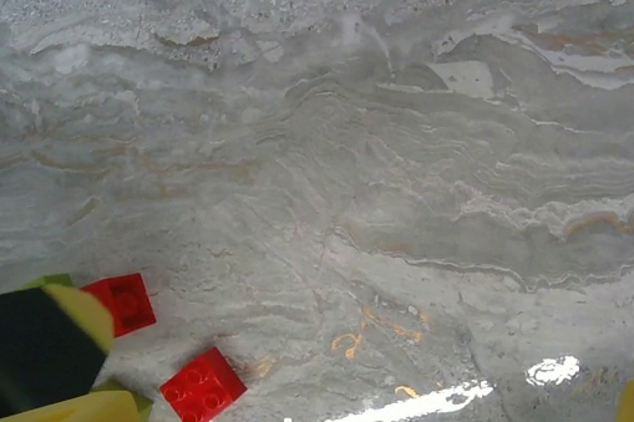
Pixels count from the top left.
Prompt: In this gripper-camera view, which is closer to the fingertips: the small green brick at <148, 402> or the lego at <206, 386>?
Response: the lego

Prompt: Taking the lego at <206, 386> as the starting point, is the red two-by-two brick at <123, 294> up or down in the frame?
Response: up

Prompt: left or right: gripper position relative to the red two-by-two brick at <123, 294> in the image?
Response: right

